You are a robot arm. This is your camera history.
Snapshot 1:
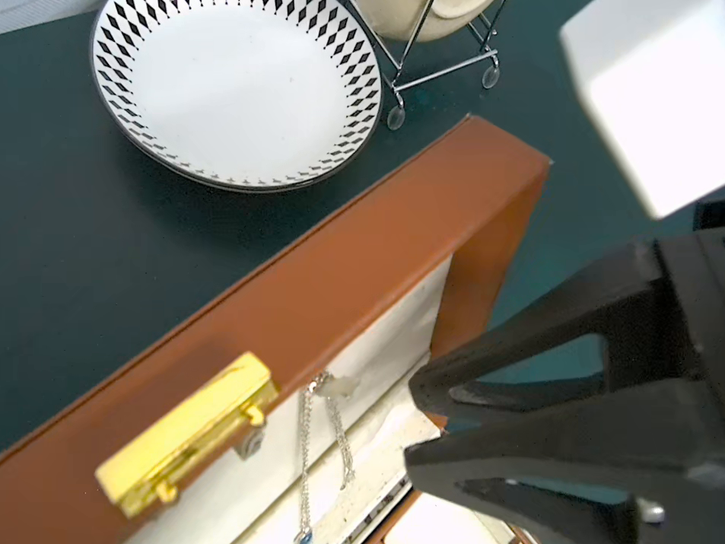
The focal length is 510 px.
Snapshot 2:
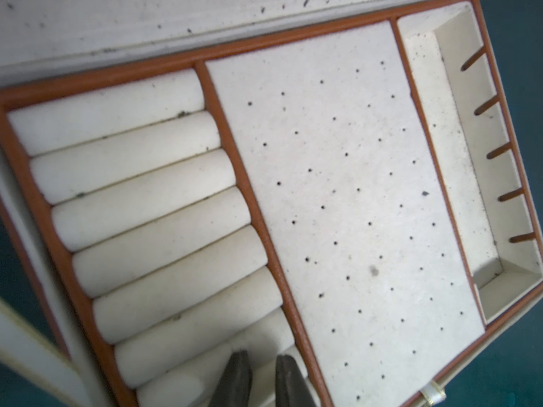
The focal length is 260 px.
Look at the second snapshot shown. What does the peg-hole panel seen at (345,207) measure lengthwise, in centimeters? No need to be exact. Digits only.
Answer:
14
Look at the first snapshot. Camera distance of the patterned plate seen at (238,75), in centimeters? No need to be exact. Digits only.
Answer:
40
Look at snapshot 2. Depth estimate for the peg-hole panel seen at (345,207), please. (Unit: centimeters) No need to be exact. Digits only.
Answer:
10
